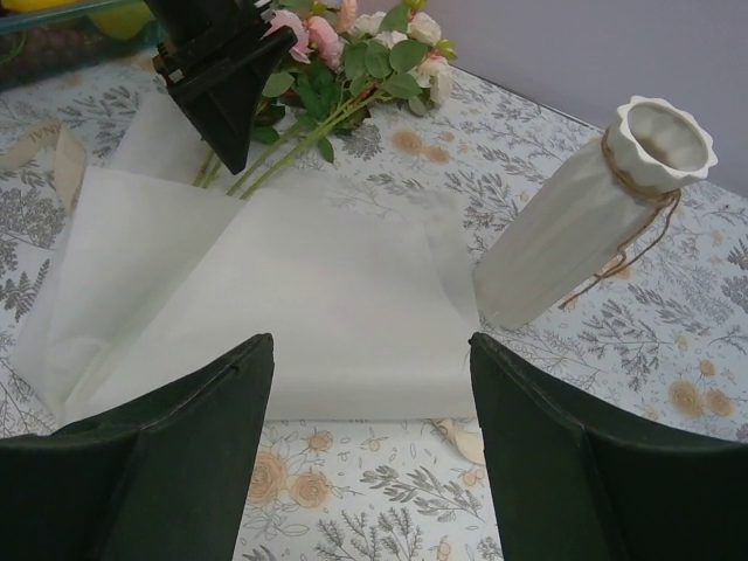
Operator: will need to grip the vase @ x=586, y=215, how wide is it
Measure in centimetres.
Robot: 7.6
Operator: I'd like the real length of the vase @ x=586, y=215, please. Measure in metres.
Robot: 0.238
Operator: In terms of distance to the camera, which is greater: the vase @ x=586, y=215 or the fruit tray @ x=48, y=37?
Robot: fruit tray
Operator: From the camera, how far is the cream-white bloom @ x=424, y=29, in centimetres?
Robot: 58.9
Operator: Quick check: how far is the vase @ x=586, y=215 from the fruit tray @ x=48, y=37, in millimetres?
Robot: 551
